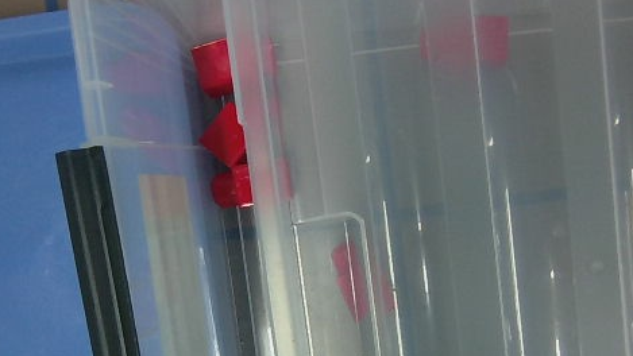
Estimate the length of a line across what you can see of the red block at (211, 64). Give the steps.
Actual size ≈ 3.6 cm
Edge pixels: (208, 44), (216, 96)
Size in pixels = √((216 − 208)² + (96 − 44)²) = 53 px
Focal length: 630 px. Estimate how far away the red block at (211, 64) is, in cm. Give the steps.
Depth = focal length × actual size / size in pixels = 630 × 3.6 / 53 = 42.8 cm
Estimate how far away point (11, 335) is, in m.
0.508
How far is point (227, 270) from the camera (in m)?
0.490
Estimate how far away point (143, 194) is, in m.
0.349
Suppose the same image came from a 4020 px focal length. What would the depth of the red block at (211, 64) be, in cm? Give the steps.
Depth = focal length × actual size / size in pixels = 4020 × 3.6 / 53 = 273.1 cm
